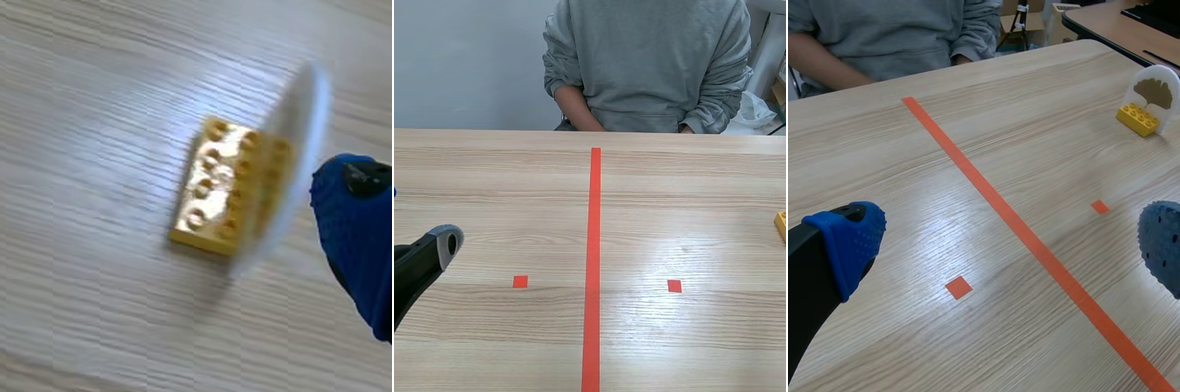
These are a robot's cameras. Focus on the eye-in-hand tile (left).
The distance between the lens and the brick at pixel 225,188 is 12.0 inches.
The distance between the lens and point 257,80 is 13.5 inches.
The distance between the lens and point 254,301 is 12.1 inches.
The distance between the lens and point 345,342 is 12.4 inches.
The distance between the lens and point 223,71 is 13.3 inches.
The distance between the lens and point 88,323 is 11.1 inches.
